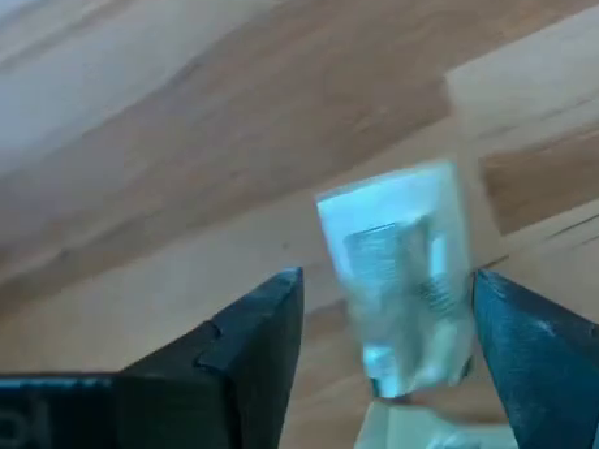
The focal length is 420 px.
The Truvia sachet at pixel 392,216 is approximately 3.3 cm in width.
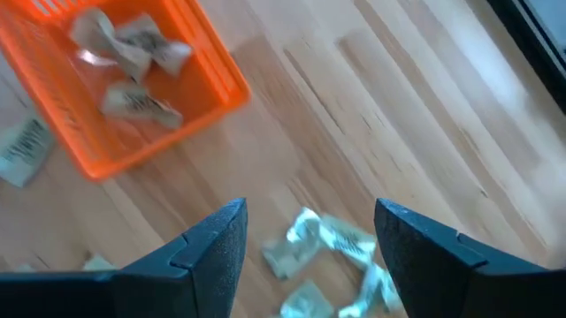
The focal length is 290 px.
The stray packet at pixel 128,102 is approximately 2.4 cm in width.
